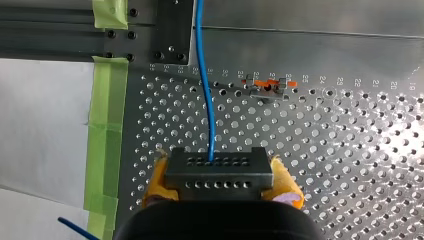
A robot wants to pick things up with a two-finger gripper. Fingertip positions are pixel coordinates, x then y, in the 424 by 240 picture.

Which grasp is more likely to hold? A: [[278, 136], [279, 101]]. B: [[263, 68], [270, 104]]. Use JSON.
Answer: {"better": "B", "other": "misses"}

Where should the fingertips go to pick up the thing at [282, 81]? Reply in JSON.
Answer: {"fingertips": [[267, 104], [271, 69]]}

